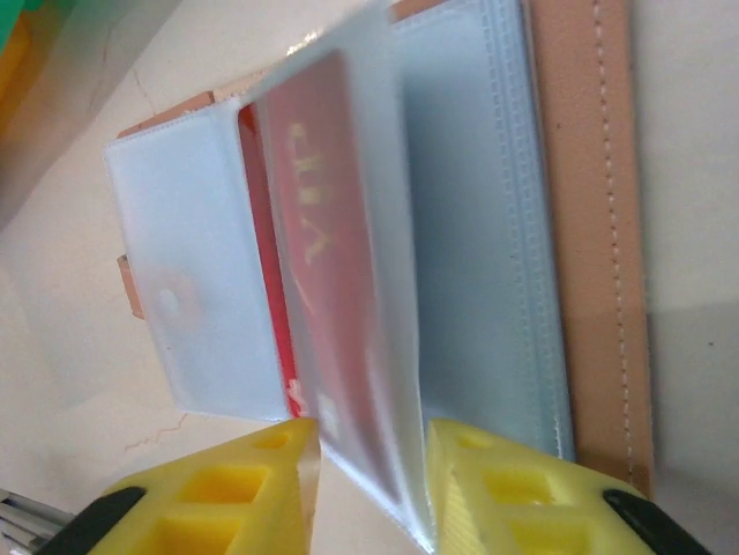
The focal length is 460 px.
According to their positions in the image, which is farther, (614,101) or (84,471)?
(84,471)

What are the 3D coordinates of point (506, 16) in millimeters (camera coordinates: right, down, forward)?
(24, -44, 77)

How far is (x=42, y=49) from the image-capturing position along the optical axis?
186 millimetres

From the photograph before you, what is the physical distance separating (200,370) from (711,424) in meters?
0.144

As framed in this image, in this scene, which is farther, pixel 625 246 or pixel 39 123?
pixel 39 123

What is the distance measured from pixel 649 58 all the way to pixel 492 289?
4.6cm

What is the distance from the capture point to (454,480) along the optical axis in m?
0.067

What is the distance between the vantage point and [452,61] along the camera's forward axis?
0.084 meters

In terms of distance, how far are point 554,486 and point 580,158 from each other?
0.180 feet

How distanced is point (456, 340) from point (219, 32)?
10.4cm

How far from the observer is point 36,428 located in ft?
1.203

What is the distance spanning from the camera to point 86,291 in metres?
0.228

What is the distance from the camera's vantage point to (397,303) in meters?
0.090

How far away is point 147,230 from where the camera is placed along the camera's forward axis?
14.4cm

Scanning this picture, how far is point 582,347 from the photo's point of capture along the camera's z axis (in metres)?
0.089

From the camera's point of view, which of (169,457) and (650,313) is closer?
(650,313)

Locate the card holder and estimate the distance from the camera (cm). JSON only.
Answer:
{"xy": [588, 231], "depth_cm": 8.3}

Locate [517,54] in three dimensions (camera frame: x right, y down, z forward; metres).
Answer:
(0.026, -0.038, 0.077)
